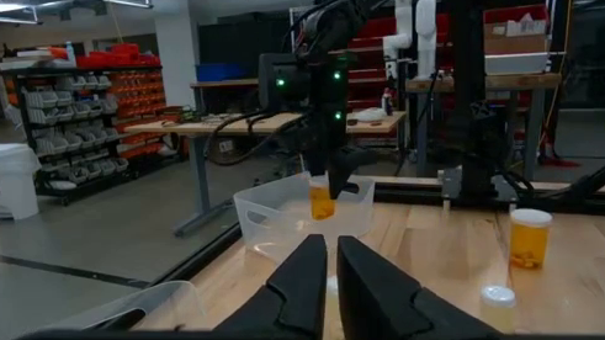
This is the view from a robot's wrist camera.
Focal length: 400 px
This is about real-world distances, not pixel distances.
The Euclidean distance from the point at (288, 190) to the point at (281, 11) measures seventeen feet.
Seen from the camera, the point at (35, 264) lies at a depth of nine feet.
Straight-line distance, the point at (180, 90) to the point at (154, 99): three feet.
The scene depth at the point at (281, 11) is eighteen feet.
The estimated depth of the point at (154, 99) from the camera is seventeen feet.
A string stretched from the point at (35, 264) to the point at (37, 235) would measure two feet.
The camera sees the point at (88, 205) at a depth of thirteen feet.
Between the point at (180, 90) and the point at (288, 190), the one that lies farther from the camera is the point at (180, 90).
